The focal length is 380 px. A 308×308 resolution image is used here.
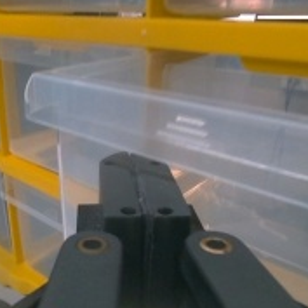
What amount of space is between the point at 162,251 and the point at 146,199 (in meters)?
0.013

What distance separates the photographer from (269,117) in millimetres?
89

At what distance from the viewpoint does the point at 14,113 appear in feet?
0.793

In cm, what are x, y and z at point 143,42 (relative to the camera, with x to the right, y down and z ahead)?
(-0.5, -4.6, 16.0)

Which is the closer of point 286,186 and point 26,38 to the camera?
point 286,186

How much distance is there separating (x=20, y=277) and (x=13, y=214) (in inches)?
1.98

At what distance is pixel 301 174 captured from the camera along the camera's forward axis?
0.291ft

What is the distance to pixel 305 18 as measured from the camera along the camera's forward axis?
0.132m

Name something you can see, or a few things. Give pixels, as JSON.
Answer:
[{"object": "pulled-out clear drawer", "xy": [251, 154]}]

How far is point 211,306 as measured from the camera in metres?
0.064

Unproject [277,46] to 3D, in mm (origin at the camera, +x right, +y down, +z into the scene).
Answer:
(39, -35, 130)

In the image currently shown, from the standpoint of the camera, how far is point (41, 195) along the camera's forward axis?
236 mm

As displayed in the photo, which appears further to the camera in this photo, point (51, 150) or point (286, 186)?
point (51, 150)

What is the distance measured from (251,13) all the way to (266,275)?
4.06 inches

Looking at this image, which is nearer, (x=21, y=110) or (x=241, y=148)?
(x=241, y=148)

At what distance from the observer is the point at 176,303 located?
87 millimetres

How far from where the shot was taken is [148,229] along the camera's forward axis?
0.085m

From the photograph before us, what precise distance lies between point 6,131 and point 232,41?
172 mm
